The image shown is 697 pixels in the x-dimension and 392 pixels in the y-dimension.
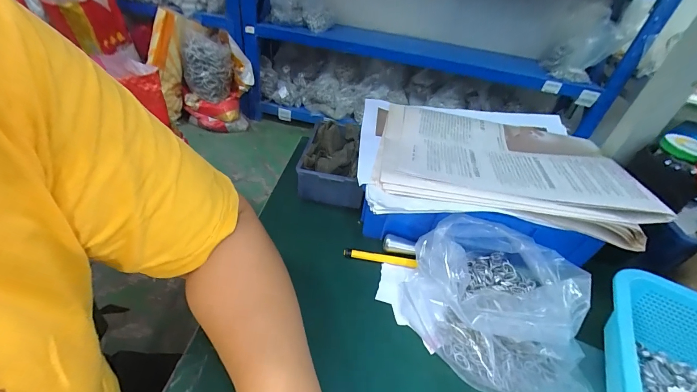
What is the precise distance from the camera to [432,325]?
1.057ft

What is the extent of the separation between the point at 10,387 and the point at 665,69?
56.8cm

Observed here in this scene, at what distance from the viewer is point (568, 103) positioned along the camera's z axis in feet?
5.301

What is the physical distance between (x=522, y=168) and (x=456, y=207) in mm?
113

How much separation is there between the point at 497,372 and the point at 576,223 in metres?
0.163

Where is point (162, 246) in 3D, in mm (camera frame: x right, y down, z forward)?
(-123, 33, 211)

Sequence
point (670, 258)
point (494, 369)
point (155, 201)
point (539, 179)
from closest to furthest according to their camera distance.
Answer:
point (155, 201), point (494, 369), point (539, 179), point (670, 258)

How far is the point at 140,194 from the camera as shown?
0.193 meters

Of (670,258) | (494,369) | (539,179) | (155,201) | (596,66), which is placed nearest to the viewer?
(155,201)

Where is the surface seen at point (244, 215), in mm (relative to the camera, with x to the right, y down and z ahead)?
(-90, 17, 277)

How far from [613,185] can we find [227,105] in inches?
97.24

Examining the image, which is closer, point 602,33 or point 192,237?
point 192,237

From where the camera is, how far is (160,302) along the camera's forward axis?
0.979 meters

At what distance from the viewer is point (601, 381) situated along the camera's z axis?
0.982 feet

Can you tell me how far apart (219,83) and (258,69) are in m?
0.423

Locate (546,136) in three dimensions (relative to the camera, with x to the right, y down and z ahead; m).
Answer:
(0.268, -0.080, 0.431)

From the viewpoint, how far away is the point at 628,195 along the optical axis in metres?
0.316

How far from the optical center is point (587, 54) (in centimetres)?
129.0

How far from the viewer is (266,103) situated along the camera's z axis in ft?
8.163

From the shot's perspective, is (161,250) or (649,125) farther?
(649,125)

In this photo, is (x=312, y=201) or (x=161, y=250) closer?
(x=161, y=250)

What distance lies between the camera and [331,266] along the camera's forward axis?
369 mm

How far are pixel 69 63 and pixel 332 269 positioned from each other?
283 millimetres
